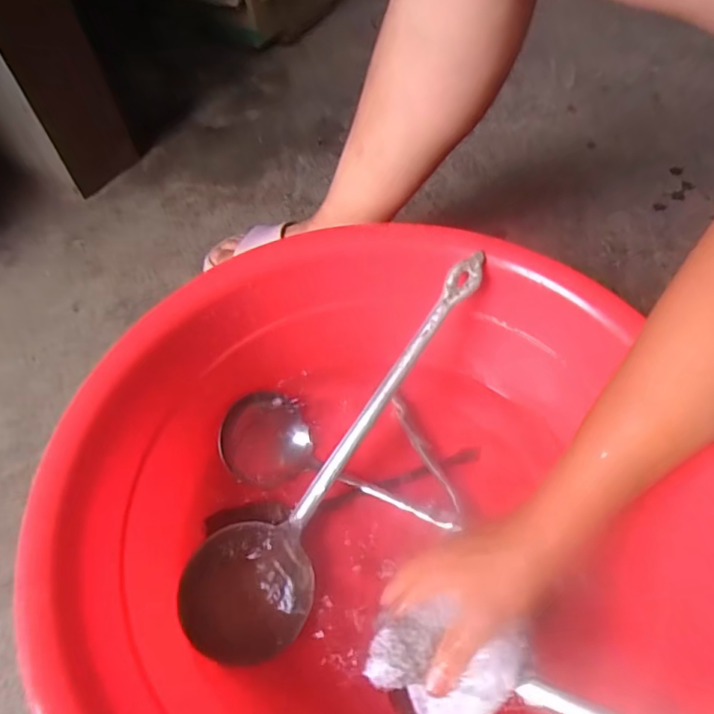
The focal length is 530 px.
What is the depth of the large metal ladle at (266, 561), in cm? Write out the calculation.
Endpoints: (468, 257), (256, 664)
Physical size ≈ 38.6 cm
Size in pixels = √((468 - 256)² + (664 - 257)²) = 459 px
Depth = focal length · physical size / size in pixels = 530 · 38.6 / 459 = 44.6 cm
